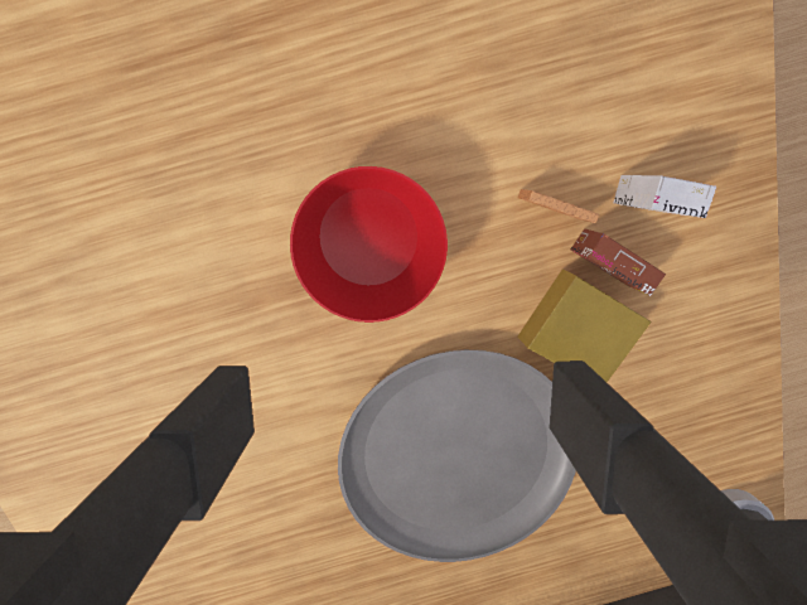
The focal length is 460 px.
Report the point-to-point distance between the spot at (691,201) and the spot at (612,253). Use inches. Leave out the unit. 2.6
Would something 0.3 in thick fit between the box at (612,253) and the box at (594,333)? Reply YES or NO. YES
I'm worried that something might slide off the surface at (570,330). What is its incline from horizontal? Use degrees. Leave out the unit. 0
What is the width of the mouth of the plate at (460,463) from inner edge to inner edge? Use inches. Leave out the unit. 8.7
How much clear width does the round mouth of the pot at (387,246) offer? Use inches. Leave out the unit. 4.3
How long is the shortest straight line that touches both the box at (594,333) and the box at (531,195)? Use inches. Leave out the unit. 1.7
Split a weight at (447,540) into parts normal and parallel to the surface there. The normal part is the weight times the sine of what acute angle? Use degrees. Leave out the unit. 67
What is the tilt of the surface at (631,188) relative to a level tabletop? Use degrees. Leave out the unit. 90
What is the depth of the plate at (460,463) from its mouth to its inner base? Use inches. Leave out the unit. 0.6
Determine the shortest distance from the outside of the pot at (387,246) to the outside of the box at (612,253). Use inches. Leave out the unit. 4.7
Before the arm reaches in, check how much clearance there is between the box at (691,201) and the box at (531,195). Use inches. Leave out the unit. 1.0
